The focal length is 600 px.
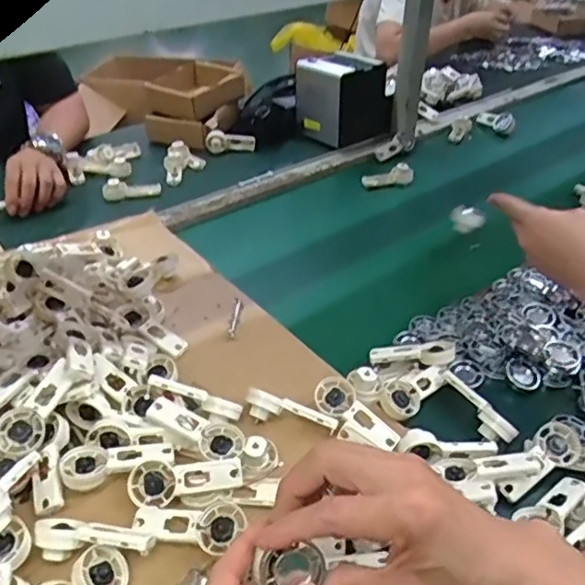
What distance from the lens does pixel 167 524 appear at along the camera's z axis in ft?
1.57

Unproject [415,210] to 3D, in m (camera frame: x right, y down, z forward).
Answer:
(0.229, -0.154, 1.112)

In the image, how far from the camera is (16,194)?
3.035 ft

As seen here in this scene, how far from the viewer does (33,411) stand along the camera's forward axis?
526 mm

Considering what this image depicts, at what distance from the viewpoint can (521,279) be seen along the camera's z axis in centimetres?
80.9

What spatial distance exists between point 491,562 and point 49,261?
0.51 metres

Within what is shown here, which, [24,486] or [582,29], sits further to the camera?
[582,29]

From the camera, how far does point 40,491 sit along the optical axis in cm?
50.7

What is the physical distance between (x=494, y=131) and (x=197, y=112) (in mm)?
612

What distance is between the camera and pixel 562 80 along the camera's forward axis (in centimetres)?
141.1

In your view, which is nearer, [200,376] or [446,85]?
[200,376]

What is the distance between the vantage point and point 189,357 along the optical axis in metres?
0.68

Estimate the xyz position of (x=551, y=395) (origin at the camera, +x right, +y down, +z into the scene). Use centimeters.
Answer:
(28.8, 11.4, 66.5)

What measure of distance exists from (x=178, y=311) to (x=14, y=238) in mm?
379

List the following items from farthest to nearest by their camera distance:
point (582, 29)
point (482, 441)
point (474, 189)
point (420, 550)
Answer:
point (582, 29) > point (474, 189) > point (482, 441) > point (420, 550)

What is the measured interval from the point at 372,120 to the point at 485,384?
0.69 m

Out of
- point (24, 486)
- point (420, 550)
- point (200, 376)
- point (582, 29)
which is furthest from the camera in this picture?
point (582, 29)

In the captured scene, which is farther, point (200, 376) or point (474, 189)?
point (474, 189)

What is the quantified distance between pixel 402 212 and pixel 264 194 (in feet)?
0.88

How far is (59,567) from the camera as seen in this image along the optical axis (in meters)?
0.47

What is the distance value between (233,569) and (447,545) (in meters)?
0.12

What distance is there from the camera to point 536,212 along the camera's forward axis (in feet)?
2.05

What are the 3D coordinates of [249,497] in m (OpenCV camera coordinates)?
(-0.037, 0.177, 0.518)
